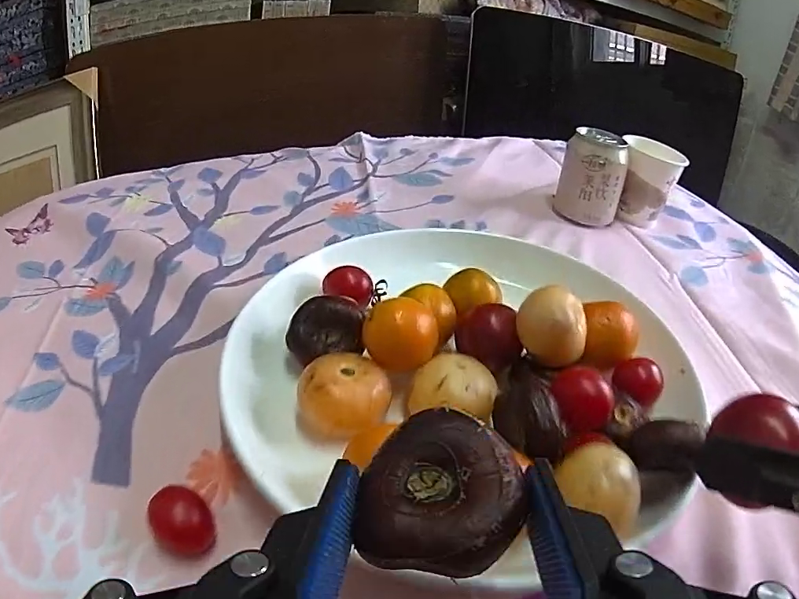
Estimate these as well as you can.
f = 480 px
Which item is bigger in physical size, the dark fruit located at x=440, y=505 or the small red tomato located at x=182, y=523? the dark fruit
In comparison with the dark fruit located at x=440, y=505, is the small red tomato located at x=182, y=523 positioned left or right in the photo? left
The dark fruit located at x=440, y=505 stays put; to reach it, must the white plate located at x=287, y=466 move farther from the camera or closer to it? closer
